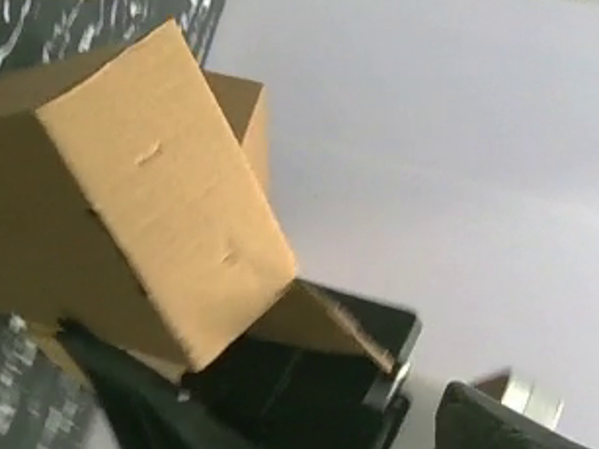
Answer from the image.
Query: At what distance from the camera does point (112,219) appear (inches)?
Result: Around 8.1 inches.
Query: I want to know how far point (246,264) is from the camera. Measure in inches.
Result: I'd estimate 9.2 inches.
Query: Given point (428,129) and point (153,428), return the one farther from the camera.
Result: Point (428,129) is deeper.
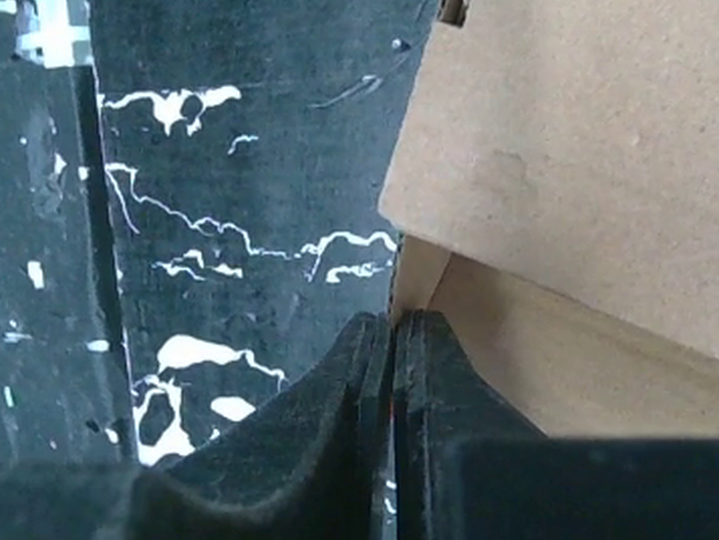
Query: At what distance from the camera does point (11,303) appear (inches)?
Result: Around 9.7 inches.
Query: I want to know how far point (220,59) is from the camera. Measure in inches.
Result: I'd estimate 7.6 inches.
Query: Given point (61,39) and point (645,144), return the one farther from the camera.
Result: Point (61,39) is deeper.
